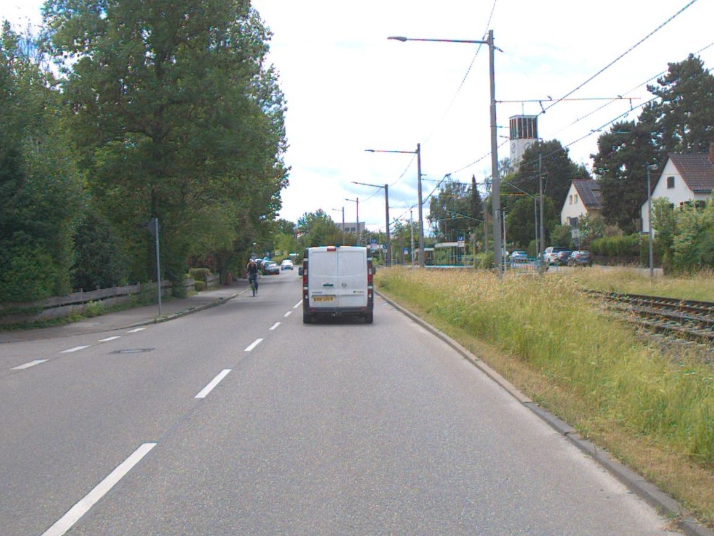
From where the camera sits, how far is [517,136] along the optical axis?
3541cm

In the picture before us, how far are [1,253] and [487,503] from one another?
22.5 meters

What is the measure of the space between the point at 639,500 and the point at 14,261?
22.7 m

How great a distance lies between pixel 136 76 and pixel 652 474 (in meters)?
35.6

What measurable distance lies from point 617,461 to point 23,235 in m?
22.1

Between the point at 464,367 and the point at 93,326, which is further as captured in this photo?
the point at 93,326

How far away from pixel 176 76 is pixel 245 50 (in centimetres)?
365

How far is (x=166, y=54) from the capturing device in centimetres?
4305

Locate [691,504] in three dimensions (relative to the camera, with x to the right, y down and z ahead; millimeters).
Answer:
(2037, 1373, 6022)

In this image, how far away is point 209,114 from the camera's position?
137 ft

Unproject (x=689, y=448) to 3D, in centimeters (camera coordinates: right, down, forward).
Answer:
(251, 130, 747)

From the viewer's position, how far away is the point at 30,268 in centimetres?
2683

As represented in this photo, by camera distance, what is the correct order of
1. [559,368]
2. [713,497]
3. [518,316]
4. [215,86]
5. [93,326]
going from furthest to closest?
[215,86], [93,326], [518,316], [559,368], [713,497]

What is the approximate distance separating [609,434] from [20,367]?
11.4 metres

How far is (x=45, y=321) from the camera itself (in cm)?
2724

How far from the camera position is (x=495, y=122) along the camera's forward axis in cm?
3547

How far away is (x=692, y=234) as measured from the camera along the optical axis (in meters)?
59.4

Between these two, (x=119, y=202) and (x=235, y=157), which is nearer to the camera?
(x=235, y=157)

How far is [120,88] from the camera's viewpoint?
133 ft

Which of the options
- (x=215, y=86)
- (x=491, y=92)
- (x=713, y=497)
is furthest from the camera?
(x=215, y=86)

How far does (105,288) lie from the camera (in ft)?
110

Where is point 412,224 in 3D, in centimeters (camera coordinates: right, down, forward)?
(444, -327, 7821)

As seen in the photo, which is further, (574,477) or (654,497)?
(574,477)
